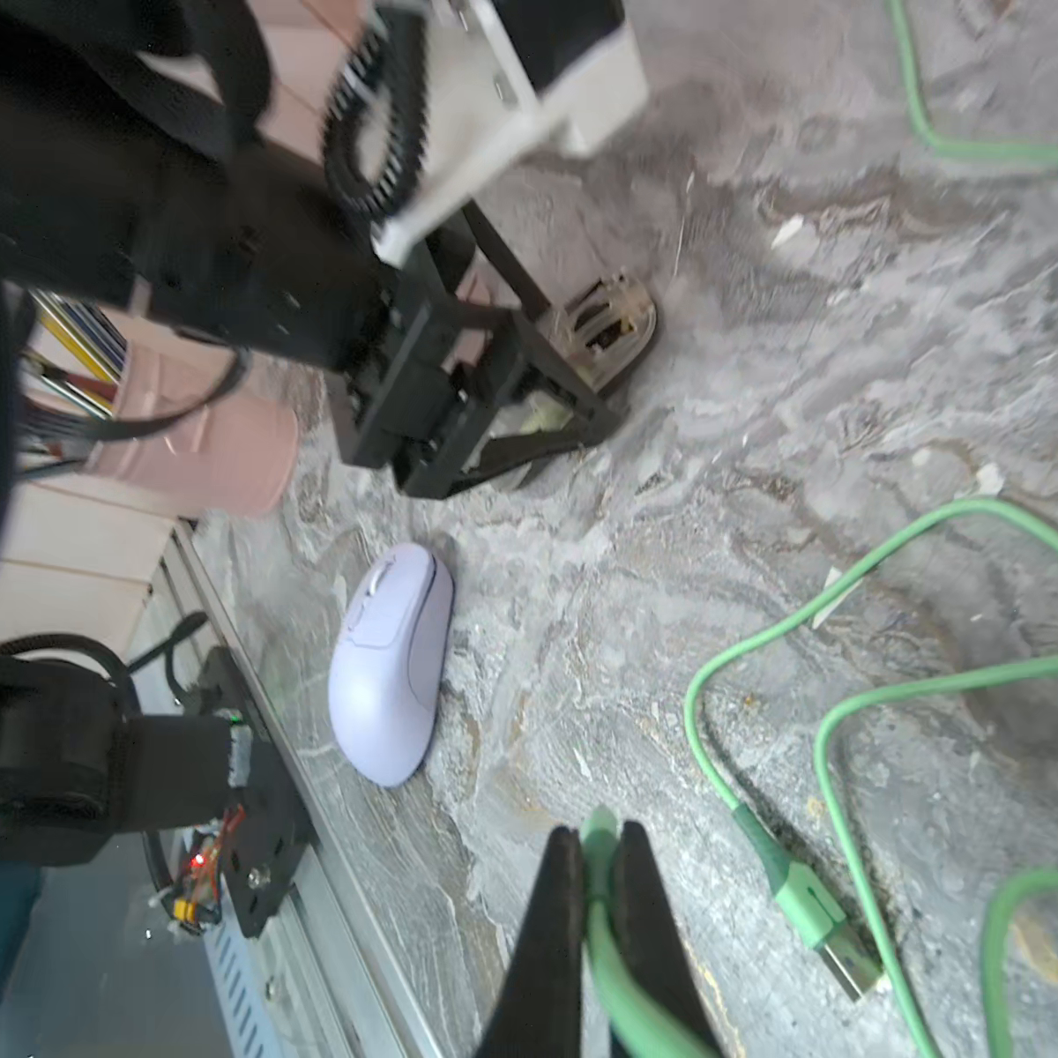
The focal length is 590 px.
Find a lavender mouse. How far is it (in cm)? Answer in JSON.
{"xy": [389, 668], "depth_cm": 27.4}
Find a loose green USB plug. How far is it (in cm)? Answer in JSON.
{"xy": [822, 917], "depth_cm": 16.2}
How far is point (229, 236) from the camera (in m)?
0.153
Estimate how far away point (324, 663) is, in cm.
37.0
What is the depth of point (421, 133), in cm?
14.7
